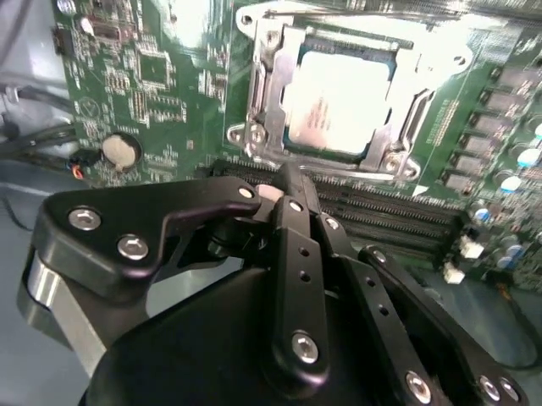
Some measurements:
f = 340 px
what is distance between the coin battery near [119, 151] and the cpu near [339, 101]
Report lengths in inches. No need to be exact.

About 5 inches.

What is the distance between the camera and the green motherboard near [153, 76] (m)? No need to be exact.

Roughly 0.17 meters.

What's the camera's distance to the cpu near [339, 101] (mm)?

The cpu near [339, 101] sits about 156 millimeters away.

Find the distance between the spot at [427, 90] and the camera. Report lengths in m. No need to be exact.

Approximately 0.15 meters.

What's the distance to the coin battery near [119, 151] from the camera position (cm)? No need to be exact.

Close to 19 centimeters.

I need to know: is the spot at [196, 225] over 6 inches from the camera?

No.

